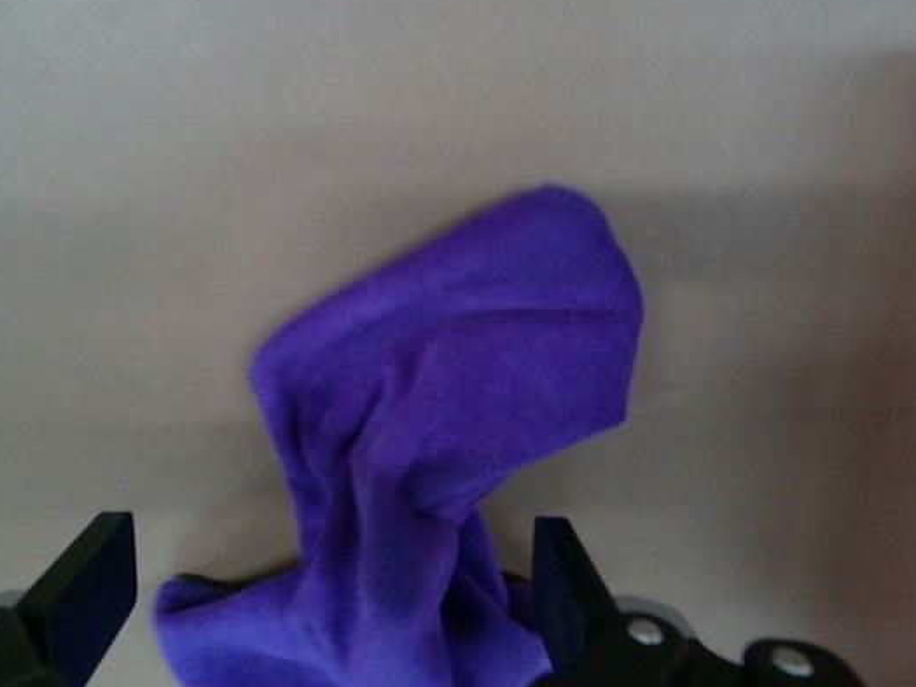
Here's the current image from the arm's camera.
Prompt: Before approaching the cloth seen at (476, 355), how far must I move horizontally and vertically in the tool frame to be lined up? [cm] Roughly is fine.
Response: 4 cm to the right, 4 cm up.

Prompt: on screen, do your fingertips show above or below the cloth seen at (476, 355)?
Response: Below.

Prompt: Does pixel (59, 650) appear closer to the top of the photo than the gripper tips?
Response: No.

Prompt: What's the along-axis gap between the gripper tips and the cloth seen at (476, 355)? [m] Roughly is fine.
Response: Around 0.03 m.

